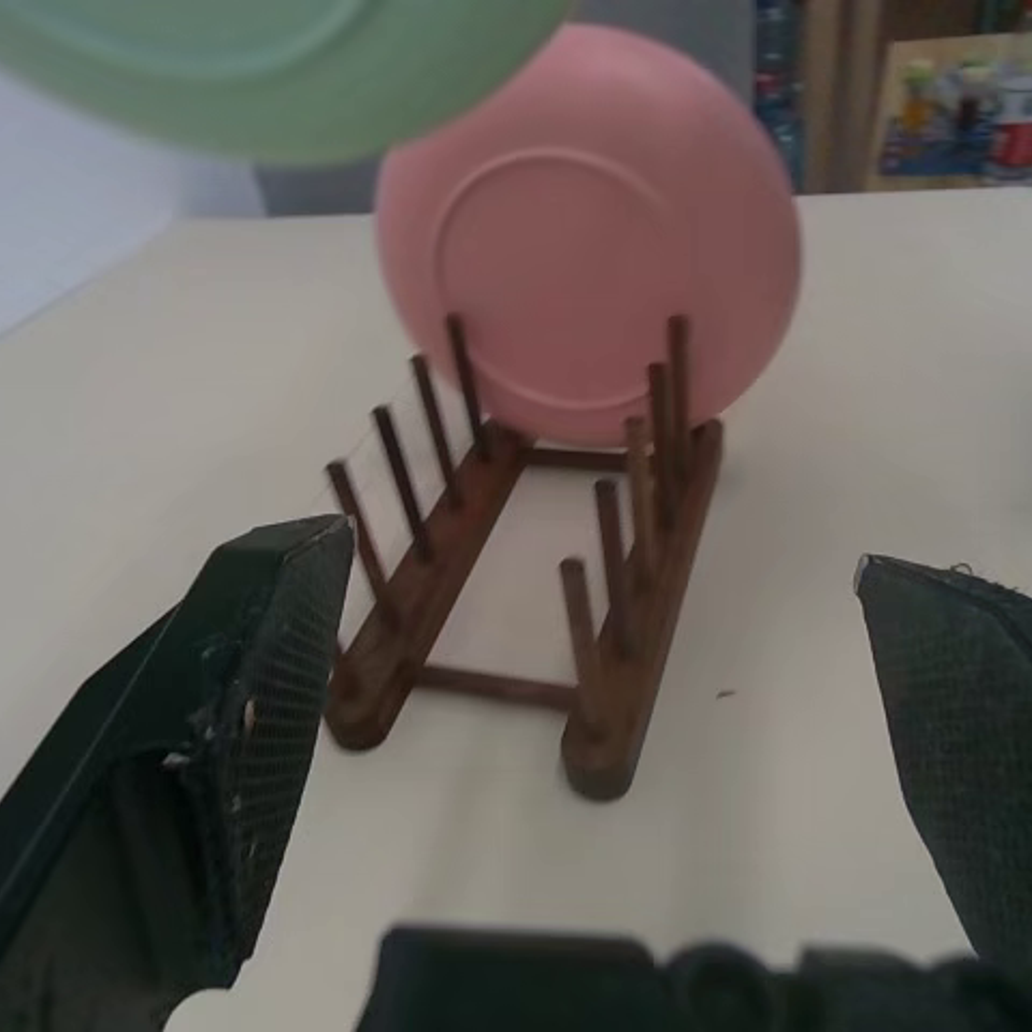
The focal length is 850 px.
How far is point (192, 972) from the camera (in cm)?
6.9
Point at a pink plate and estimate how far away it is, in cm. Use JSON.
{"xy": [609, 194], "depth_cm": 29.3}
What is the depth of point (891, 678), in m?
0.10
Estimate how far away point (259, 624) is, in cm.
7.2
